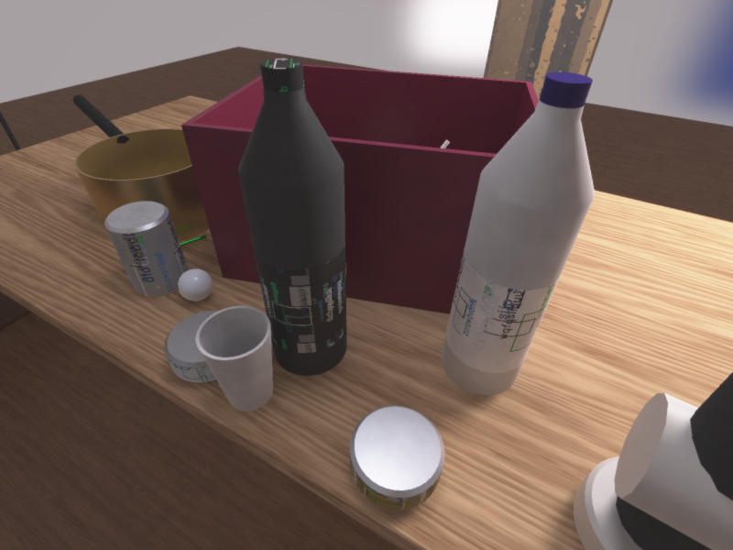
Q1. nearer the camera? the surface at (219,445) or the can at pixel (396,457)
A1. can at pixel (396,457)

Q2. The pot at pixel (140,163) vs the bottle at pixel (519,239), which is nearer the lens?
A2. bottle

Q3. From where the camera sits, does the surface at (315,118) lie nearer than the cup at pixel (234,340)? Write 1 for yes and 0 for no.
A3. 1

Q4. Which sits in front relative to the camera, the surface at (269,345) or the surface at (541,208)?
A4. surface at (541,208)

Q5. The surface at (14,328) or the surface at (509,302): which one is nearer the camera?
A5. surface at (509,302)

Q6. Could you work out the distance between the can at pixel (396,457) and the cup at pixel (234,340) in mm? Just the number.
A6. 199

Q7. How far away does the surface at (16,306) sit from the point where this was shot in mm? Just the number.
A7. 1709

